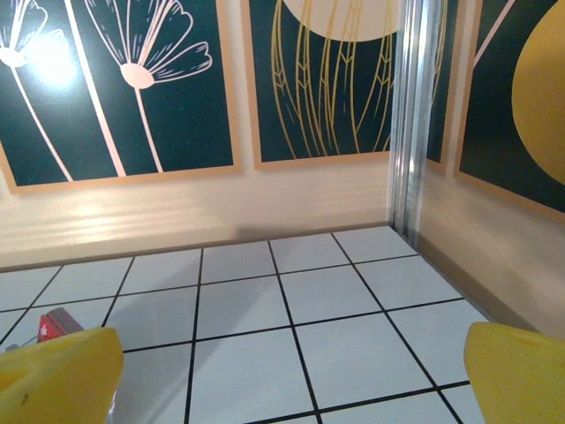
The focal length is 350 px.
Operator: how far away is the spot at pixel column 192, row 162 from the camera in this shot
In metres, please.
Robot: 0.525 m
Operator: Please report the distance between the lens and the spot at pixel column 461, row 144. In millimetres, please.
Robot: 462 mm
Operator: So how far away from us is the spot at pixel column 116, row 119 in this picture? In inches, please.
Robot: 19.2 in
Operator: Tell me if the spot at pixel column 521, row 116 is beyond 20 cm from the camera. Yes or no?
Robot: Yes
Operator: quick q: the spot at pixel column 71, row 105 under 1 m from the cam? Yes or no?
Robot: Yes
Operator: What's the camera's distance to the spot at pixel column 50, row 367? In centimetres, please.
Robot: 7.0 cm
